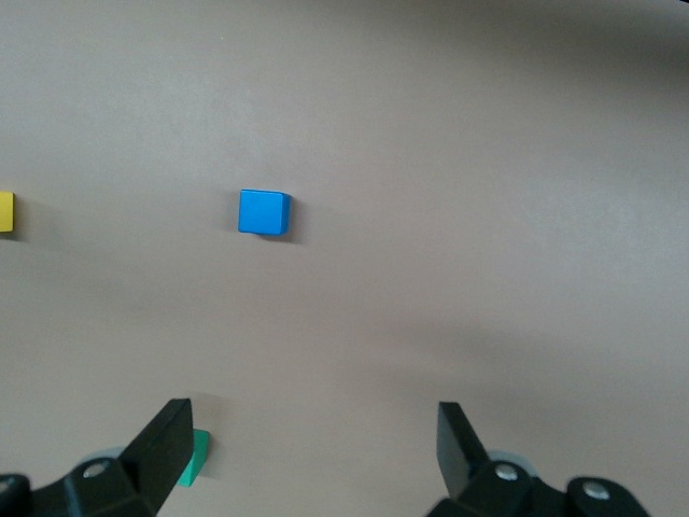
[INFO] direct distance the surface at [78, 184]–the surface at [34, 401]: 12 in
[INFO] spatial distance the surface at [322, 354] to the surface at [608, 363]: 15 in
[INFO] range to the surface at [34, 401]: 22 in
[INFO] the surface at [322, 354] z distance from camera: 21 in
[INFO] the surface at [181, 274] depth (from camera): 21 in
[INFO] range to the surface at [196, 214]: 21 in
